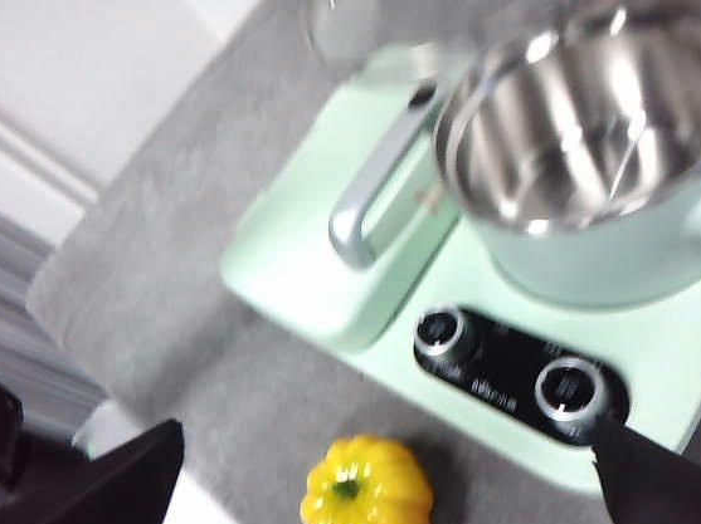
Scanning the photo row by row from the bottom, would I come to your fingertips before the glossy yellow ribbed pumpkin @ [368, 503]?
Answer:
No.
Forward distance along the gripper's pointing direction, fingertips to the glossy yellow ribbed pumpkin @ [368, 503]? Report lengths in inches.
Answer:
The glossy yellow ribbed pumpkin @ [368, 503]: 6.3 inches.
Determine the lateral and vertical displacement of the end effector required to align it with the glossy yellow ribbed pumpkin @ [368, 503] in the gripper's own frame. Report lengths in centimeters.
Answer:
You'd move 1.2 centimeters left and 15.6 centimeters down.
